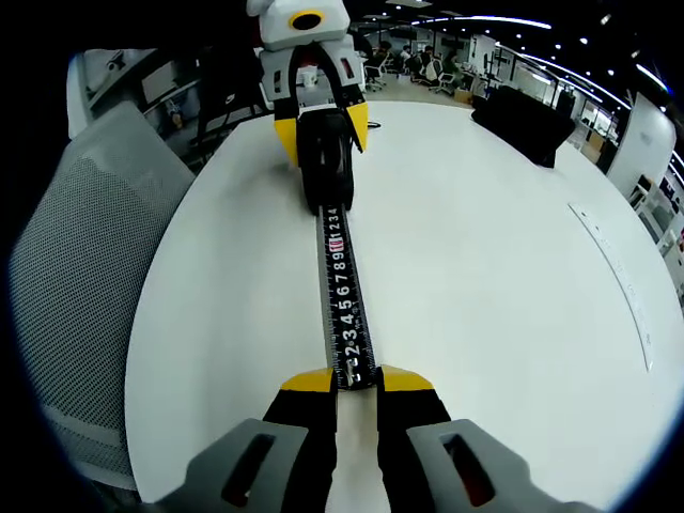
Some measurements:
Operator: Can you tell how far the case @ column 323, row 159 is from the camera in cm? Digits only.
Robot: 16.9
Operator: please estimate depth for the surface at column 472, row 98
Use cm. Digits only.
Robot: 292.6
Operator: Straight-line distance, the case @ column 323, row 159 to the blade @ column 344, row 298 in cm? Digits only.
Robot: 11.1
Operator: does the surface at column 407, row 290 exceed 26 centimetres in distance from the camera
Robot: no
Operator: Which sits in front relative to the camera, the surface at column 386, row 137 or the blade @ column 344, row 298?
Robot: blade @ column 344, row 298
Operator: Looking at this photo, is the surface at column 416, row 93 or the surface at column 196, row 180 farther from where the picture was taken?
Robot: surface at column 416, row 93
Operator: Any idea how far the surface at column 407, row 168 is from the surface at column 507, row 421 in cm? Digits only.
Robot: 27.1
